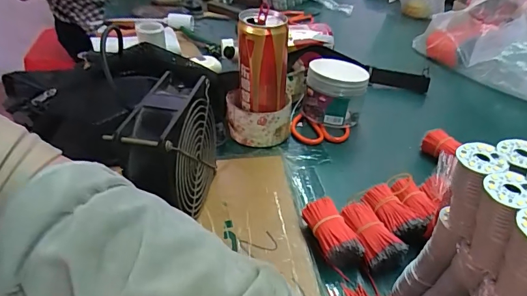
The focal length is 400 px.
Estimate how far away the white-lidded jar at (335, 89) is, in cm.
55.8
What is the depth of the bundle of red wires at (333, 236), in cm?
38.9
